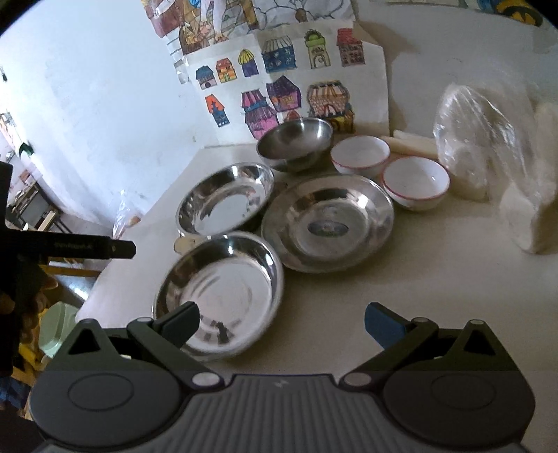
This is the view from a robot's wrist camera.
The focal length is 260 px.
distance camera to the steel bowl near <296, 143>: 41.4 cm
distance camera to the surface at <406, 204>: 27.2 cm
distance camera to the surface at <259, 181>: 40.8 cm
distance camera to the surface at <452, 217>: 26.8 cm
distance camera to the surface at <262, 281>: 28.2 cm
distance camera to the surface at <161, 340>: 7.3 cm
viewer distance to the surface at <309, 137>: 40.5 cm
